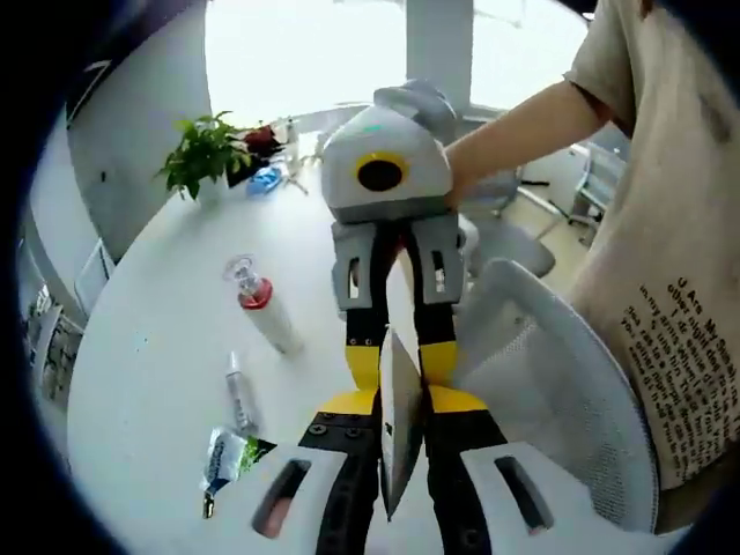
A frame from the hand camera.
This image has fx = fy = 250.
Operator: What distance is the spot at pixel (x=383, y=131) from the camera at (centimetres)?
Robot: It's 10.3 centimetres away.
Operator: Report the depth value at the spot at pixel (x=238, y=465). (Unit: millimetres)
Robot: About 201 millimetres from the camera.
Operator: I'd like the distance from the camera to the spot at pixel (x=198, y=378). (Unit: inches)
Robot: Around 11.1 inches.
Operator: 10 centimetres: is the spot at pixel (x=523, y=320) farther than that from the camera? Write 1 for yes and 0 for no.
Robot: 1
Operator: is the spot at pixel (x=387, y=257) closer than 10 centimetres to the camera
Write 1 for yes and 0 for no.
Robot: 0
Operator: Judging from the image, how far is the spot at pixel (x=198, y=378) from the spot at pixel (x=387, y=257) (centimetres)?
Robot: Around 37.4 centimetres, point to point.
